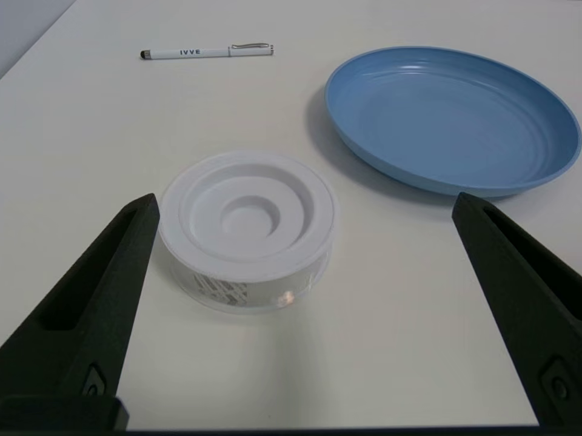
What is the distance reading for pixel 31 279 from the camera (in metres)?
0.23

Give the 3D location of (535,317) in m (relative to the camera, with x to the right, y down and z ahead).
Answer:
(0.052, 0.021, 0.084)

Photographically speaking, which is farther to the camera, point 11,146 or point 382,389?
point 11,146

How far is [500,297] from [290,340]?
13.2 cm

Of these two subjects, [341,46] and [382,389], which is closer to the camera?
[382,389]

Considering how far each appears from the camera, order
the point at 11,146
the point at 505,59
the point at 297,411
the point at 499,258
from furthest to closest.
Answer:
the point at 505,59
the point at 11,146
the point at 297,411
the point at 499,258

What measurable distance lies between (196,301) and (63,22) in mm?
433

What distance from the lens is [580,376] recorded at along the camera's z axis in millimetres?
71

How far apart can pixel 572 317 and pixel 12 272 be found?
27.1 cm

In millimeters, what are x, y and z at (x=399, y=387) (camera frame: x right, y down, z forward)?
(54, 85, 194)

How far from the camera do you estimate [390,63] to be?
37.8cm

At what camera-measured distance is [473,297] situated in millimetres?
231

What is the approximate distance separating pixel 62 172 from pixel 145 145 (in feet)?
0.21

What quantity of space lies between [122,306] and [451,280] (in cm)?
20.4

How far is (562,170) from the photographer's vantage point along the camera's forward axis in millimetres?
269

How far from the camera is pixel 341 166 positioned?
0.31 m

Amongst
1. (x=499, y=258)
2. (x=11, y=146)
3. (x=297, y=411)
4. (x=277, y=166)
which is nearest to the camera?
(x=499, y=258)

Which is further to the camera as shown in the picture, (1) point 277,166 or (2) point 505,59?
(2) point 505,59

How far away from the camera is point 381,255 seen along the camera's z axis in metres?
0.25

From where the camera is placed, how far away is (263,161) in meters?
0.26

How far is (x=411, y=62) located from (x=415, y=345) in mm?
282

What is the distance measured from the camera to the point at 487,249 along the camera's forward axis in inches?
4.06

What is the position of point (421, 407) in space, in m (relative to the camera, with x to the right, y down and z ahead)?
(0.063, 0.092, 0.188)
